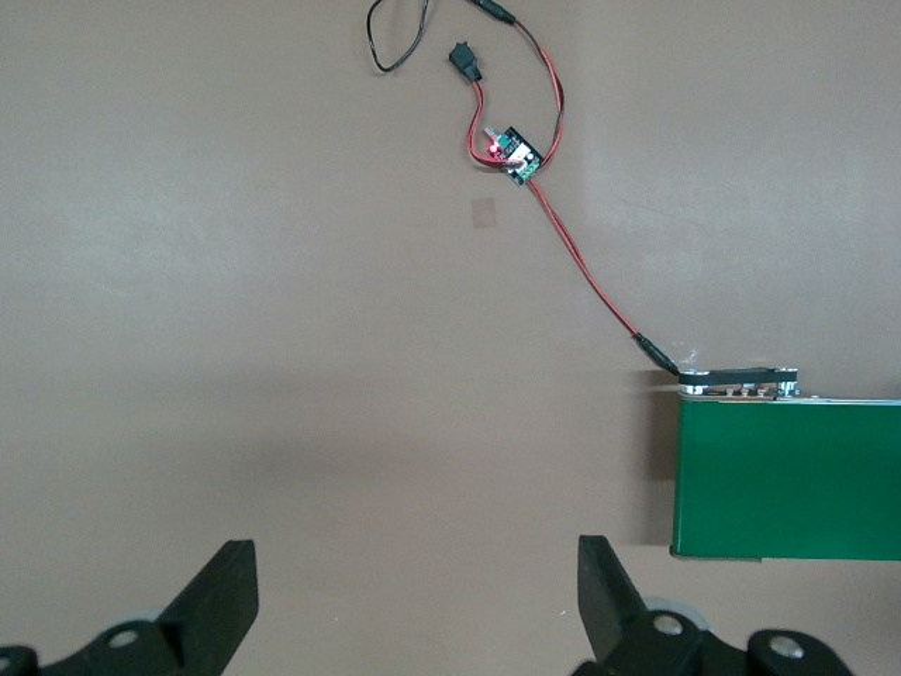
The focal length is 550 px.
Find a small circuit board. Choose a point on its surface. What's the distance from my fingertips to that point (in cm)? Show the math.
Where the fingertips would meet: pixel (420, 550), depth: about 16.4 cm
Small circuit board: pixel (508, 147), depth: about 53.9 cm
Forward = object depth - fingertip depth = 53.9 - 16.4 = 37.5 cm
Right of the fingertips: about 6.4 cm
Down from the fingertips: about -25.7 cm
Distance = sqrt(forward^2 + right^2 + down^2) = sqrt(37.5^2 + 6.4^2 + (-25.7)^2) = 45.9 cm
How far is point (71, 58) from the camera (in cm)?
55.4
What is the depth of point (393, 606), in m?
0.599
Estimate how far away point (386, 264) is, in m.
0.563
